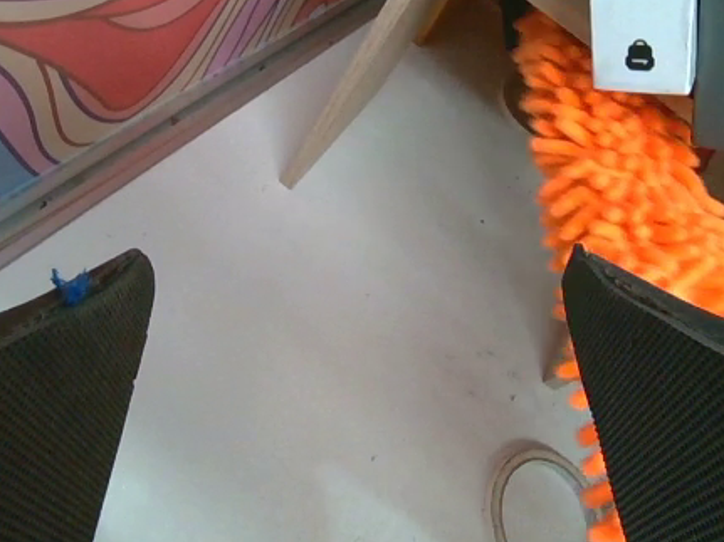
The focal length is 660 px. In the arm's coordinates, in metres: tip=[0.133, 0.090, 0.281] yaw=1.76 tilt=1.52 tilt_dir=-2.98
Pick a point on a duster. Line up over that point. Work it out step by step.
Duster: pixel (634, 187)
Spot straight below the gripper: (149, 500)
Gap right in the image ≈ 0.160 m
Gap up in the image ≈ 0.104 m
Image right, in the arm's axes = (cos(yaw), sin(yaw)) = (cos(1.76), sin(1.76)) = (-0.188, 0.982)
Image up, in the arm's axes = (-sin(yaw), cos(yaw)) = (-0.982, -0.188)
Move = gap right × image right + gap up × image up = 0.160 × (-0.188, 0.982) + 0.104 × (-0.982, -0.188) = (-0.132, 0.138) m
New position = tip + move = (0.133, 0.090) + (-0.132, 0.138) = (0.001, 0.228) m
Distance to move = √((-0.132)² + 0.138²) = 0.191 m
Lined up already (within 0.02 m)? 0.191 ≥ 0.02, so no
